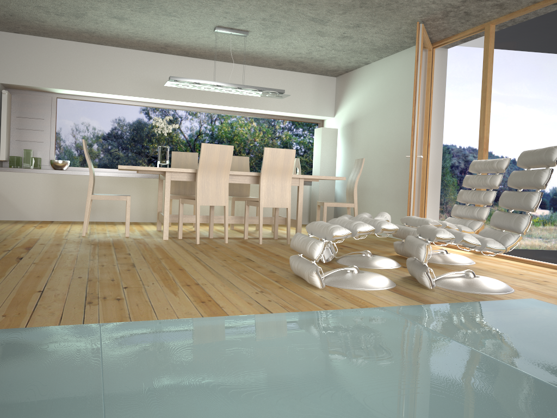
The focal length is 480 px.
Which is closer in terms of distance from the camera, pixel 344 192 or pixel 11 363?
pixel 11 363

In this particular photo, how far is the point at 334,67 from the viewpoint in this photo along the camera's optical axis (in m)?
7.35

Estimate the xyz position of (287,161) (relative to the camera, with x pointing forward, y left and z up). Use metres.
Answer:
(5.13, -0.10, 0.35)

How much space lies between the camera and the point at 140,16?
17.7 ft

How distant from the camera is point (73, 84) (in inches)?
259

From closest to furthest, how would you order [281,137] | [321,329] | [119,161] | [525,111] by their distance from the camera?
[321,329]
[525,111]
[119,161]
[281,137]

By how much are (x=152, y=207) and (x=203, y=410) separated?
5902 mm

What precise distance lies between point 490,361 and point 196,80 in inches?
180

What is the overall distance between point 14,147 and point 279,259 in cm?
464

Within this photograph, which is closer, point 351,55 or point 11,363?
point 11,363

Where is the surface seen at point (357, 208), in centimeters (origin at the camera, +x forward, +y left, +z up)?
(609, -99, -17)

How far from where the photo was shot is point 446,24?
5.23m

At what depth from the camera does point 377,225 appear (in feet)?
10.2

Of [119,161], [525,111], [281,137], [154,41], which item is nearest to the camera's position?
[525,111]

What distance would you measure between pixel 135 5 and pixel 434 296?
4166 millimetres

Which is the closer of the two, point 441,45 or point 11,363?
point 11,363

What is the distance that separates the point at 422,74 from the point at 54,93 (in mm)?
5007

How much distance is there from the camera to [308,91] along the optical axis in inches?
308

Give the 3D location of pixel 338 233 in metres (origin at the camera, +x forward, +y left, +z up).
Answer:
(2.97, -0.37, -0.24)

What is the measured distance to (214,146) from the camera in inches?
192

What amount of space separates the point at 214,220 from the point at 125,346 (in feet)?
12.7

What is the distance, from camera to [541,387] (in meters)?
1.62

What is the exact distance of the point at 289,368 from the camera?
169 cm
